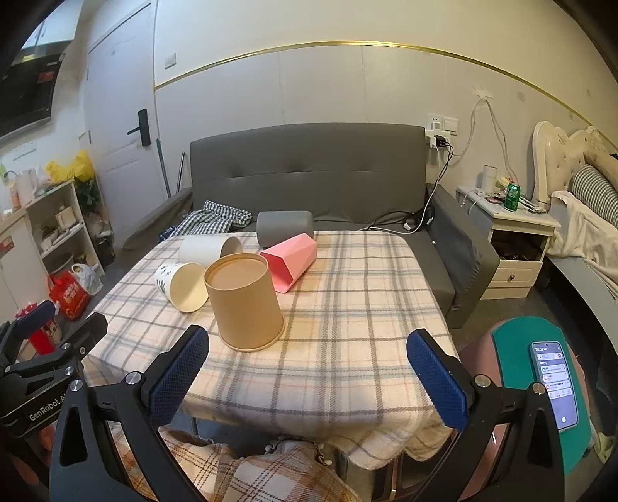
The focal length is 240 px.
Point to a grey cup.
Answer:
(284, 228)

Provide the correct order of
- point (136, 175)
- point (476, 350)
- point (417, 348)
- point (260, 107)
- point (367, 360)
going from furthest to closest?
point (136, 175), point (260, 107), point (476, 350), point (367, 360), point (417, 348)

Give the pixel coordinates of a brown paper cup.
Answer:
(244, 303)

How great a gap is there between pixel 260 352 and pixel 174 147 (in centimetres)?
138.3

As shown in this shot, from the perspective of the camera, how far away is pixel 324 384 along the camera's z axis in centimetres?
21.6

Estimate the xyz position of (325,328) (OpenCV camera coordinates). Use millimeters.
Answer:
(20, 85, 282)

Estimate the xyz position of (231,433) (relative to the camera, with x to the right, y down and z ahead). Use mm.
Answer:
(-238, 532, 559)

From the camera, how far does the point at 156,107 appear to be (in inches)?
39.36

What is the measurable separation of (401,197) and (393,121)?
375mm

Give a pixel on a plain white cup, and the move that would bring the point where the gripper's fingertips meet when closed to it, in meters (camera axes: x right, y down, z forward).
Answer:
[208, 249], offset (-0.157, -0.052, 0.219)

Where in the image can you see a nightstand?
[513, 239]

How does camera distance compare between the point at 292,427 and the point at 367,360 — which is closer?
the point at 292,427

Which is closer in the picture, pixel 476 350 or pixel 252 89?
pixel 476 350

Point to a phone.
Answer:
(554,384)

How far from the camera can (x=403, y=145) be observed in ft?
2.88

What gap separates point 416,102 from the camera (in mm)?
851

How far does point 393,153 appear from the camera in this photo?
2.954 feet

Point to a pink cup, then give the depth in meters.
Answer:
(290, 260), 0.326 meters

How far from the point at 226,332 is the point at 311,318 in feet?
0.35

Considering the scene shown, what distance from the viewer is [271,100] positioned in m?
0.96

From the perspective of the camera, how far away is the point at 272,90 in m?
0.93

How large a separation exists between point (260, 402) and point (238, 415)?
0.03 metres

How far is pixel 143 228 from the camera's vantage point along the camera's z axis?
85.1 cm
